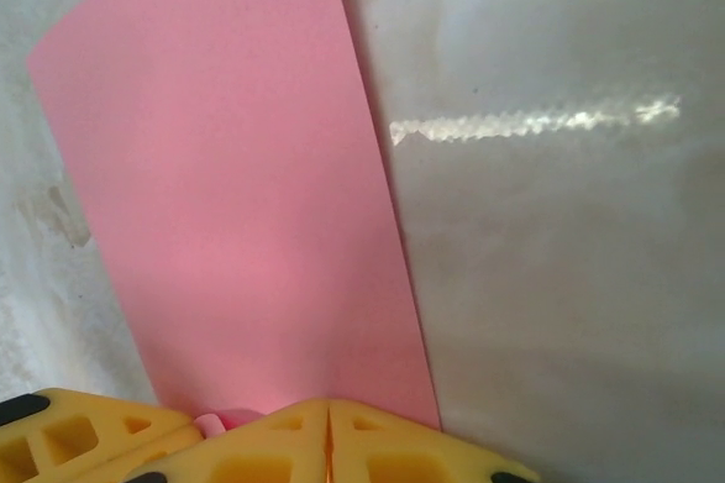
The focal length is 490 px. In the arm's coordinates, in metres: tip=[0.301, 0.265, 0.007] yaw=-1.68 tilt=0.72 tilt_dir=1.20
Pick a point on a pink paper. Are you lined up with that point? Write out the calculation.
Pink paper: at (199, 87)
Where the gripper would land if lowered vertically: (334, 420)
Error right in the image ≈ -0.032 m
Error up in the image ≈ 0.062 m
Image right, in the arm's axes = (cos(yaw), sin(yaw)) = (cos(-1.68), sin(-1.68)) = (-0.109, -0.994)
Image up, in the arm's axes = (-sin(yaw), cos(yaw)) = (0.994, -0.109)
Move = error right × image right + error up × image up = -0.032 × (-0.109, -0.994) + 0.062 × (0.994, -0.109) = (0.065, 0.025) m
New position = tip + move = (0.301, 0.265) + (0.065, 0.025) = (0.366, 0.290) m
Distance to move = √(0.065² + 0.025²) = 0.070 m
Lined up (within 0.02 m)? 0.070 ≥ 0.02, so no
